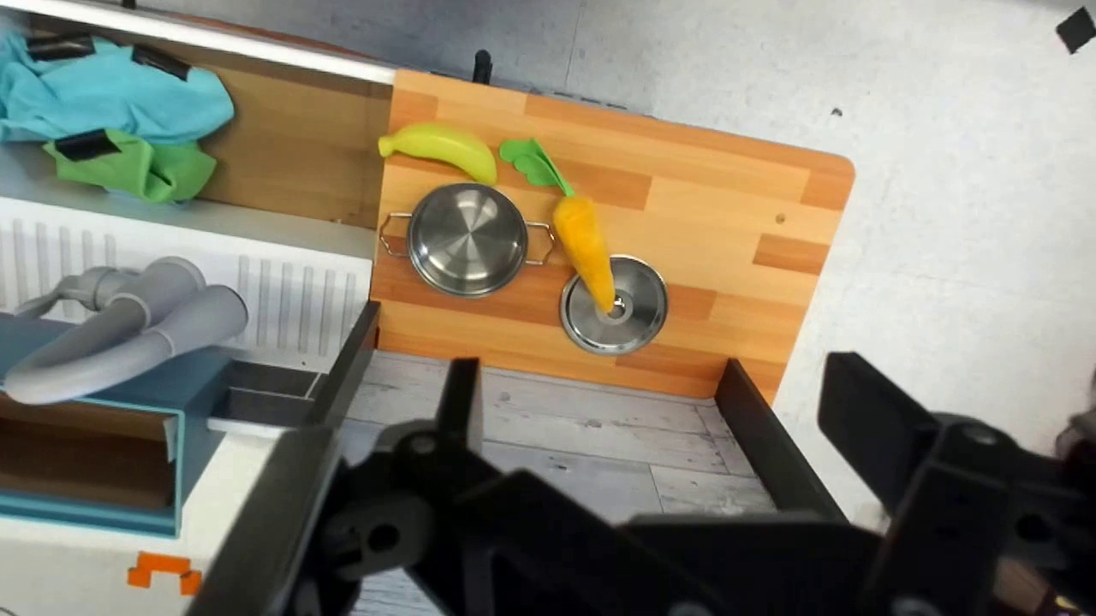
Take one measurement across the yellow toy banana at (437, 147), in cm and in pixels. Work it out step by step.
Actual size: about 9.0 cm
Edge pixels: (389, 135), (496, 162)
Size in pixels = sqrt((496 - 389)^2 + (162 - 135)^2) = 110 px
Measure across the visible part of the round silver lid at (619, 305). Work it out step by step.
Actual size: about 10.2 cm
Edge pixels: (565, 333), (664, 284)
Size in pixels = sqrt((664 - 565)^2 + (333 - 284)^2) = 110 px
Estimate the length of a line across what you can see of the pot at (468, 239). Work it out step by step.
Actual size: about 10.1 cm
Edge pixels: (433, 287), (499, 190)
Size in pixels = sqrt((499 - 433)^2 + (287 - 190)^2) = 117 px
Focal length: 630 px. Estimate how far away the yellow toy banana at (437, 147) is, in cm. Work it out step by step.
Depth = focal length * actual size / size in pixels = 630 * 9.0 / 110 = 51.5 cm
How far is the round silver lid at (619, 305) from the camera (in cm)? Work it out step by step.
Depth = focal length * actual size / size in pixels = 630 * 10.2 / 110 = 58.4 cm
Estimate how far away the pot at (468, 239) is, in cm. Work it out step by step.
Depth = focal length * actual size / size in pixels = 630 * 10.1 / 117 = 54.4 cm
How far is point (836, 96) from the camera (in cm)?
111.0
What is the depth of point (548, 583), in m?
0.080
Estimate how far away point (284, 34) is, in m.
1.013
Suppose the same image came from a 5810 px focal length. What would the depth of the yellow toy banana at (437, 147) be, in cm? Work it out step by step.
Depth = focal length * actual size / size in pixels = 5810 * 9.0 / 110 = 475.4 cm
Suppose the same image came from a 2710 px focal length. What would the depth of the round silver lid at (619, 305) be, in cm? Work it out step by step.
Depth = focal length * actual size / size in pixels = 2710 * 10.2 / 110 = 251.3 cm
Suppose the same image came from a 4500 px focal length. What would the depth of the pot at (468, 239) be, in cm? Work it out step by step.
Depth = focal length * actual size / size in pixels = 4500 * 10.1 / 117 = 388.5 cm
